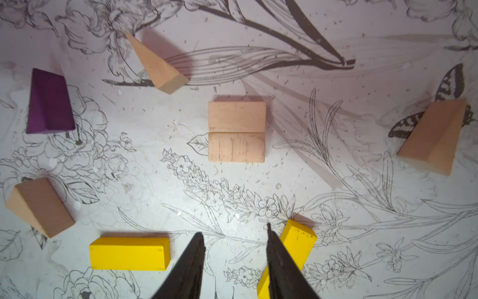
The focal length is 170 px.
Suppose a hand passes sideways just in front of the lens, blocking the tan rectangular block seen at x=233, y=116 earlier than the yellow wooden bar seen at x=115, y=253. From which side, right or left, did it enter?
1) left
2) right
Answer:
2)
To drag the yellow wooden bar seen at x=115, y=253 toward the middle of the image, which side of it do you hold, right or left?
1) right
2) left
Answer:
1)
